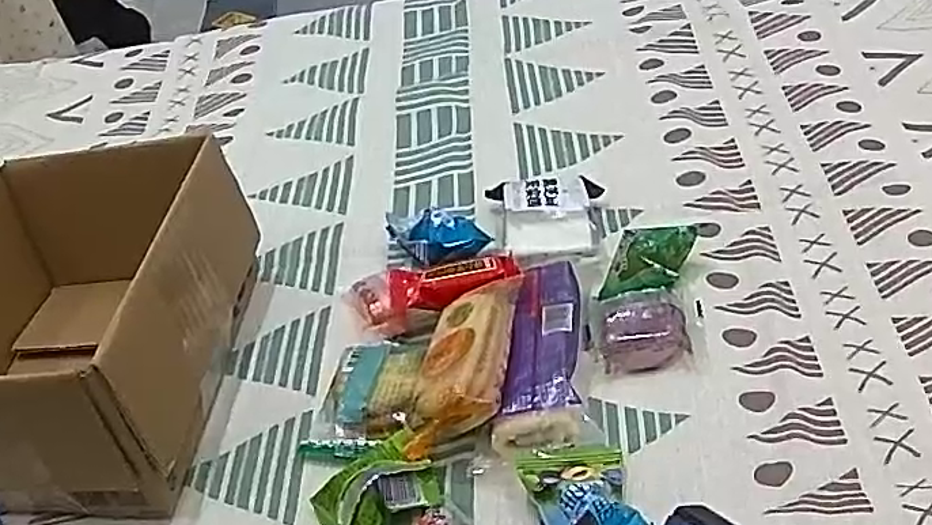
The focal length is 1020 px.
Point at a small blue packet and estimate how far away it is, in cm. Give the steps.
Location: (438, 237)
Edges: (399, 244), (478, 227)
Apparent size = sqrt((478 - 399)^2 + (244 - 227)^2) = 81 px
True size ≈ 4.7 cm
Depth = focal length * true size / apparent size = 1020 * 4.7 / 81 = 59.2 cm
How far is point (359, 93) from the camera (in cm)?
78.3
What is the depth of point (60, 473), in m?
0.455
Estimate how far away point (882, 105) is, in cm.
58.5
